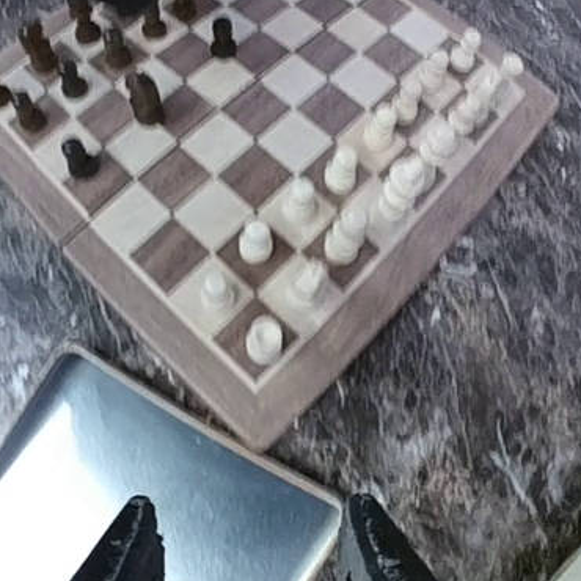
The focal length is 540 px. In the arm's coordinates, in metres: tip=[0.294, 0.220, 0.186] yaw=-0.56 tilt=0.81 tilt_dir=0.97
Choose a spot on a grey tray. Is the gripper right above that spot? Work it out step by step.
Grey tray: pixel (248, 529)
Where the gripper would land: (240, 474)
Gap right in the image ≈ 0.005 m
Gap up in the image ≈ -0.029 m
Image right, in the arm's axes = (cos(yaw), sin(yaw)) = (cos(-0.56), sin(-0.56)) = (0.847, -0.531)
Image up, in the arm's axes = (-sin(yaw), cos(yaw)) = (0.531, 0.847)
Move = gap right * image right + gap up * image up = 0.005 * (0.847, -0.531) + (-0.029) * (0.531, 0.847) = (-0.011, -0.027) m
Goal = tip + move = (0.294, 0.220) + (-0.011, -0.027) = (0.283, 0.193) m
Length of the move = sqrt((-0.011)^2 + (-0.027)^2) = 0.029 m
Lined up (within 0.02 m)? 0.029 >= 0.02, so no
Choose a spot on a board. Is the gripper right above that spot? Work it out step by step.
Board: pixel (332, 30)
Where the gripper would land: (240, 474)
Gap right in the image ≈ 0.058 m
Gap up in the image ≈ 0.256 m
Image right, in the arm's axes = (cos(yaw), sin(yaw)) = (cos(-0.56), sin(-0.56)) = (0.847, -0.531)
Image up, in the arm's axes = (-sin(yaw), cos(yaw)) = (0.531, 0.847)
Move = gap right * image right + gap up * image up = 0.058 * (0.847, -0.531) + 0.256 * (0.531, 0.847) = (0.185, 0.186) m
Goal = tip + move = (0.294, 0.220) + (0.185, 0.186) = (0.479, 0.406) m
Length of the move = sqrt(0.185^2 + 0.186^2) = 0.262 m
Lined up (within 0.02 m)? 0.262 >= 0.02, so no
